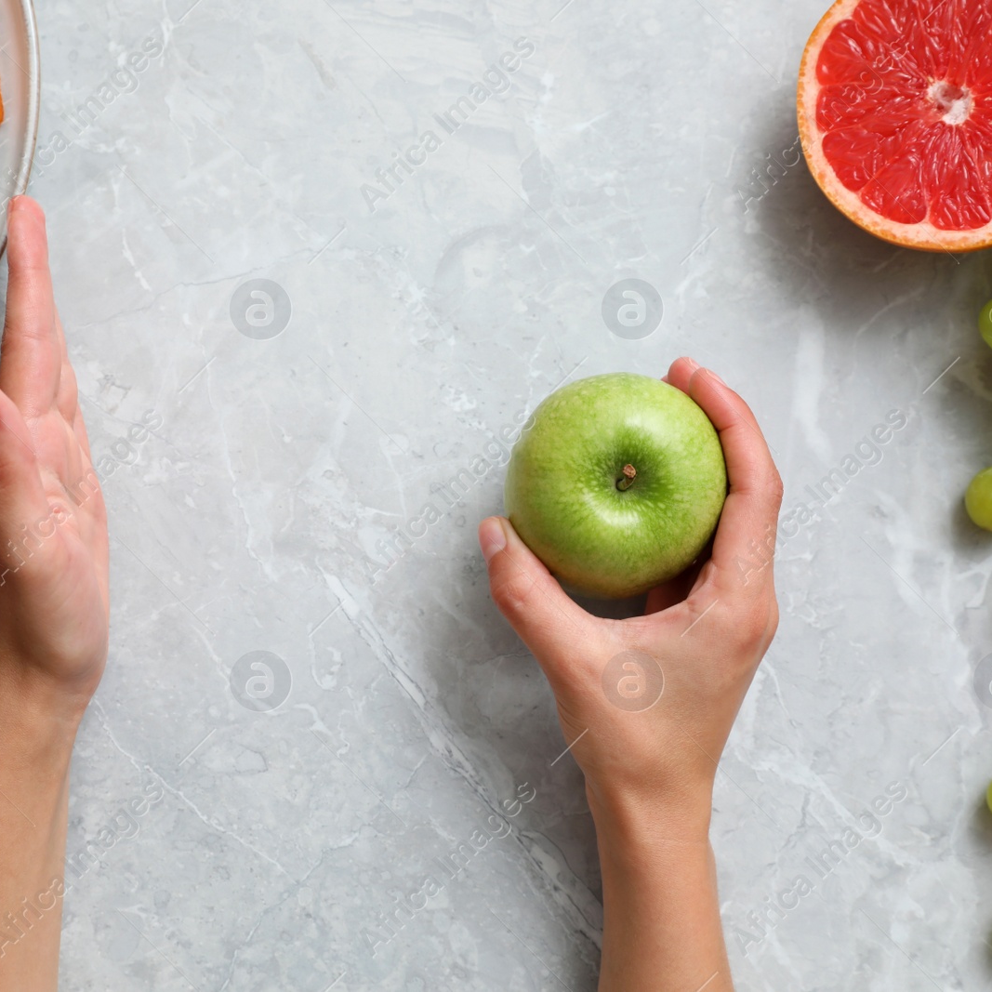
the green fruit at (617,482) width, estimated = 0.08 m
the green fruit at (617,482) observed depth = 0.37 m
